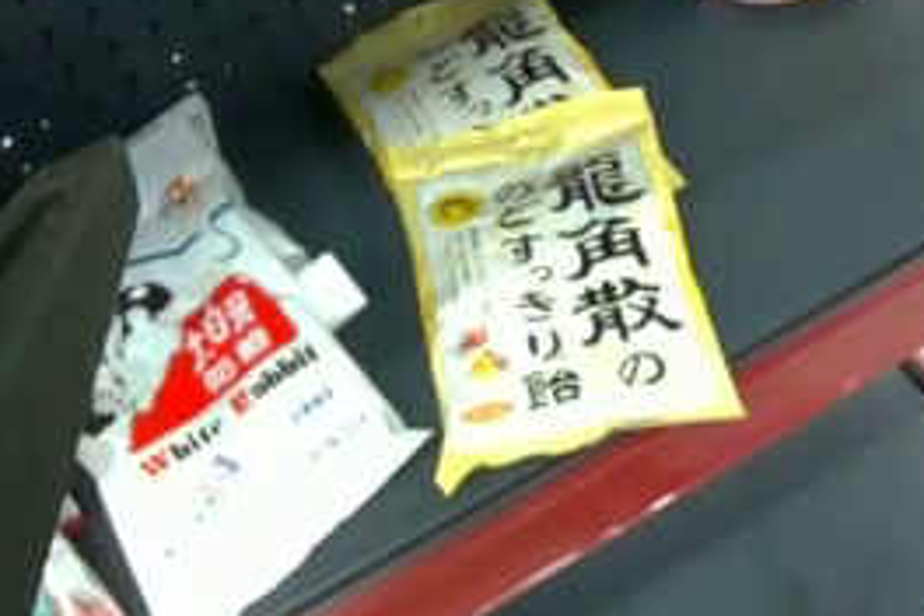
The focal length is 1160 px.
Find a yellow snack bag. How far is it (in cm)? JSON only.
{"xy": [565, 320], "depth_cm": 50.7}
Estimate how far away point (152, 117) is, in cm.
62.7
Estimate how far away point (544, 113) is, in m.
0.588
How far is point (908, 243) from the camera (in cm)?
53.8
